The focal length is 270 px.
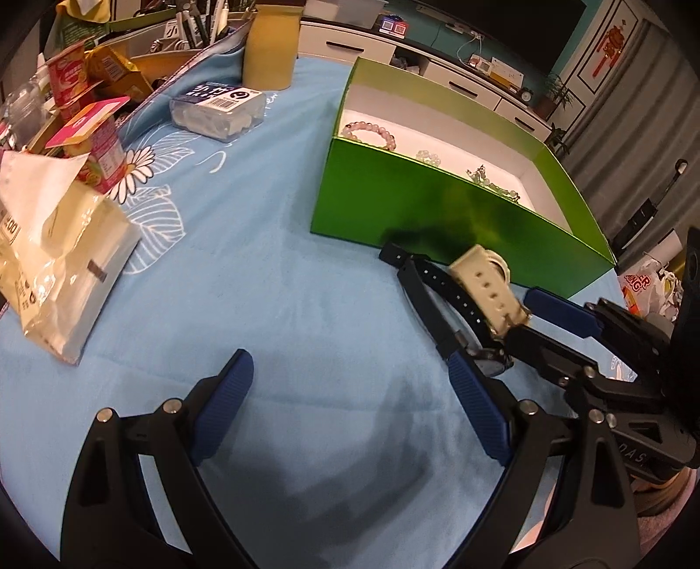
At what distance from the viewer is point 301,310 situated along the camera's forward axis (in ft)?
0.477

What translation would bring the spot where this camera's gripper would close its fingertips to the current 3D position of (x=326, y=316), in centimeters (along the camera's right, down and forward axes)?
(-1.3, -1.3, 1.7)

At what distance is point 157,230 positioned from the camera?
142 millimetres

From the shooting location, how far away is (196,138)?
194 millimetres

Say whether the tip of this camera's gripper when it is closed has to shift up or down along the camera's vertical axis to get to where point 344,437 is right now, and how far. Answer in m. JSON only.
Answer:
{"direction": "down", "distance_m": 0.045}

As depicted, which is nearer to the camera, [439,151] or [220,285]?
[220,285]

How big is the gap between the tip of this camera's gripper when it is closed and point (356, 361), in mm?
14

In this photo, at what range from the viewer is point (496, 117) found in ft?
0.828

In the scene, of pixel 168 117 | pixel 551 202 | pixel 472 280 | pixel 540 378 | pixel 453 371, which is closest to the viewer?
pixel 453 371

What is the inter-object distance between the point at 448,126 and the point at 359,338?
281 millimetres

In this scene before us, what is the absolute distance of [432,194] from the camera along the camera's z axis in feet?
0.447

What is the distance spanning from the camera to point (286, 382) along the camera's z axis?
12.4 centimetres

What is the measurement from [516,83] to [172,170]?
7.986 feet

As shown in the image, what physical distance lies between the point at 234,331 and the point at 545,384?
0.757 ft

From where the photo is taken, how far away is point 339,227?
0.550 ft

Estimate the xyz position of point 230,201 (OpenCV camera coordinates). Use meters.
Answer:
(-0.082, -0.052, 0.168)

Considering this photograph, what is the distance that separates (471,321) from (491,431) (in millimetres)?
84

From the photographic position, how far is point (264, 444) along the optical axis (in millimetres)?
105

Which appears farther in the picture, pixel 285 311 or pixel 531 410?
pixel 285 311

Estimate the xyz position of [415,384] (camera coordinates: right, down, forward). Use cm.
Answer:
(3.7, 6.1, 14.1)

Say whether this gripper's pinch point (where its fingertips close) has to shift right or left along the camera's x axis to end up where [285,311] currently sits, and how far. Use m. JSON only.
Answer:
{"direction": "left", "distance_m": 0.034}

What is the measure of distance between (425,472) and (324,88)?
1.370ft

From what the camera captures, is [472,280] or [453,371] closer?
[453,371]

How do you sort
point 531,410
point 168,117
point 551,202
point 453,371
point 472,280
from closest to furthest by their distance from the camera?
point 531,410, point 453,371, point 472,280, point 168,117, point 551,202

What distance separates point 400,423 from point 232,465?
0.293 ft

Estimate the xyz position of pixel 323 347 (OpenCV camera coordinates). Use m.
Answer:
(-0.014, 0.037, 0.139)

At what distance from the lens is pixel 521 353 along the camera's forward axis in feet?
0.373
